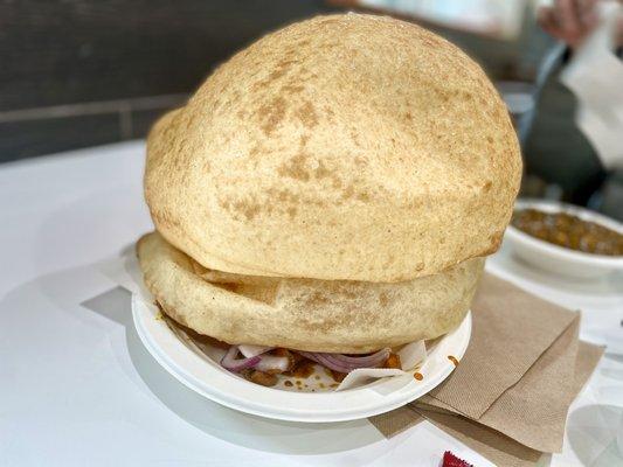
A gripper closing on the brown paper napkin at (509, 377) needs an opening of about 0.114 m.
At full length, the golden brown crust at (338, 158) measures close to 0.222 m.
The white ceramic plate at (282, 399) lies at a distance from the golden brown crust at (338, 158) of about 0.142 m.
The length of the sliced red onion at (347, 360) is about 0.057 m.
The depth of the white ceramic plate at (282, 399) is 0.474 m.
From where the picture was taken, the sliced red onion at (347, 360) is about 0.535 m away.
